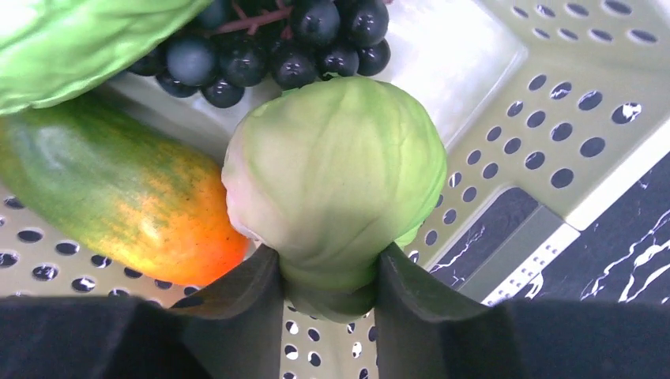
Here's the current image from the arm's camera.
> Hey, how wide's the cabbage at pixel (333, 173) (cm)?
7 centimeters.
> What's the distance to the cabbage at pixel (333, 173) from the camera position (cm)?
10 centimeters.
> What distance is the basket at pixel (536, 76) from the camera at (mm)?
162 millimeters.
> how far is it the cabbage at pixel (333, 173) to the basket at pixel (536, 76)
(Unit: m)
0.12 meters.
